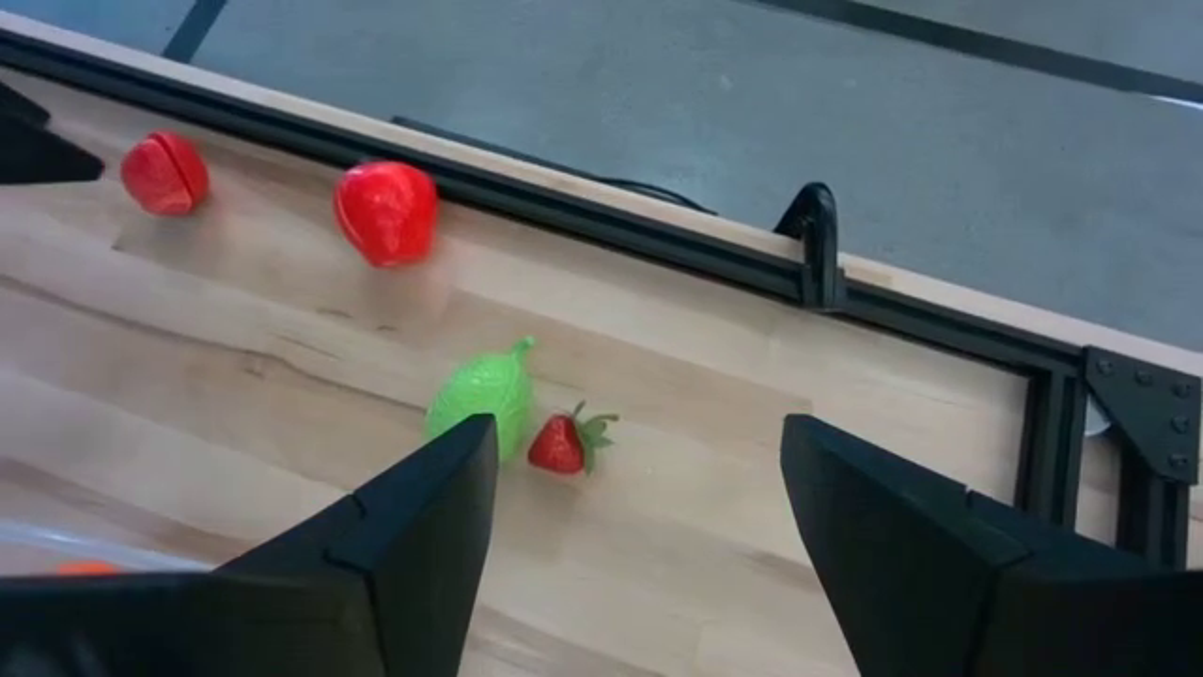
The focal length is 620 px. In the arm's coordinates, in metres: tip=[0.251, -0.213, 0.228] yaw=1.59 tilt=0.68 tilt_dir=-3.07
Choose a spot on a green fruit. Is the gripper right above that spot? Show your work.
Green fruit: pixel (484, 397)
Spot straight below the gripper: (637, 508)
Gap right in the image ≈ -0.078 m
Gap up in the image ≈ 0.053 m
Image right, in the arm's axes = (cos(yaw), sin(yaw)) = (cos(1.59), sin(1.59)) = (-0.019, 1.000)
Image up, in the arm's axes = (-sin(yaw), cos(yaw)) = (-1.000, -0.019)
Move = gap right × image right + gap up × image up = -0.078 × (-0.019, 1.000) + 0.053 × (-1.000, -0.019) = (-0.052, -0.079) m
Goal = tip + move = (0.251, -0.213) + (-0.052, -0.079) = (0.199, -0.292) m
Length of the move = √((-0.052)² + (-0.079)²) = 0.095 m
Lined up (within 0.02 m)? 0.095 ≥ 0.02, so no
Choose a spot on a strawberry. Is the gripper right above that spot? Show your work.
Strawberry: pixel (559, 444)
Spot straight below the gripper: (637, 508)
Gap right in the image ≈ -0.040 m
Gap up in the image ≈ 0.031 m
Image right, in the arm's axes = (cos(yaw), sin(yaw)) = (cos(1.59), sin(1.59)) = (-0.019, 1.000)
Image up, in the arm's axes = (-sin(yaw), cos(yaw)) = (-1.000, -0.019)
Move = gap right × image right + gap up × image up = -0.040 × (-0.019, 1.000) + 0.031 × (-1.000, -0.019) = (-0.030, -0.041) m
Goal = tip + move = (0.251, -0.213) + (-0.030, -0.041) = (0.221, -0.254) m
Length of the move = √((-0.030)² + (-0.041)²) = 0.051 m
Lined up (within 0.02 m)? 0.051 ≥ 0.02, so no
